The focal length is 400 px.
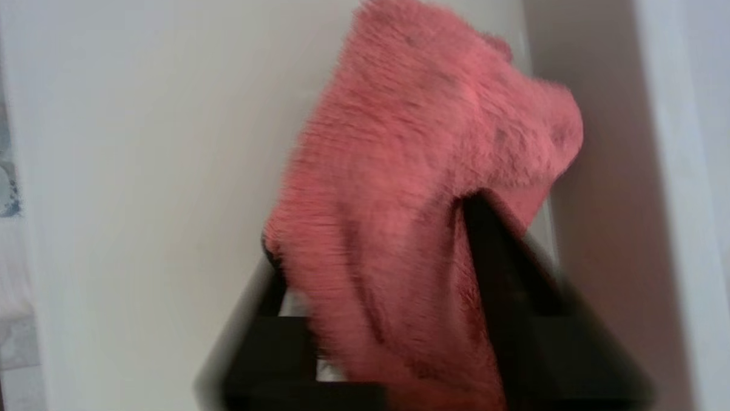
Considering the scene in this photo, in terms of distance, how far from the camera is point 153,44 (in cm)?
17.1

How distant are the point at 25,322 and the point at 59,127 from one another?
0.280 ft

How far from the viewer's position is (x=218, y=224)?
16.9 cm

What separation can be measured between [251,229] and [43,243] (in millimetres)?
86

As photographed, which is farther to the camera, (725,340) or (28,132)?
(28,132)

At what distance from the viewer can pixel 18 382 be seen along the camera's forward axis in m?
0.170

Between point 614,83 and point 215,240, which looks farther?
point 215,240

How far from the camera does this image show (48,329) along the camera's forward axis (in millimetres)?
164

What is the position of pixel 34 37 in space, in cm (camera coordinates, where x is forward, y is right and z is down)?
(16.6, -14.0, -7.1)

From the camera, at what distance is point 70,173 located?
16.4 centimetres

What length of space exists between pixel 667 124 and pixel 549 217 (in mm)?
54

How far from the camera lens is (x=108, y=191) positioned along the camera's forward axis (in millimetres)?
165

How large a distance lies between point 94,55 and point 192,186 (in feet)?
0.229

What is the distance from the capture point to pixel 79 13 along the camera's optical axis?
16.9 cm

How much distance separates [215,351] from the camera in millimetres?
167

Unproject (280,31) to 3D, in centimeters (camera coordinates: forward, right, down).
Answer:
(17.5, -3.8, -7.7)

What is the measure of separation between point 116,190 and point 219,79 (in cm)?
6.5

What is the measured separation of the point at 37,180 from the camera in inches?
6.40

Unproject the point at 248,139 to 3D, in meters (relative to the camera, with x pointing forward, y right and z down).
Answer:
(0.173, -0.051, -0.029)

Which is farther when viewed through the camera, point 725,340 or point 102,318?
point 102,318

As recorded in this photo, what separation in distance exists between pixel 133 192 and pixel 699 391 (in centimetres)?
21.1
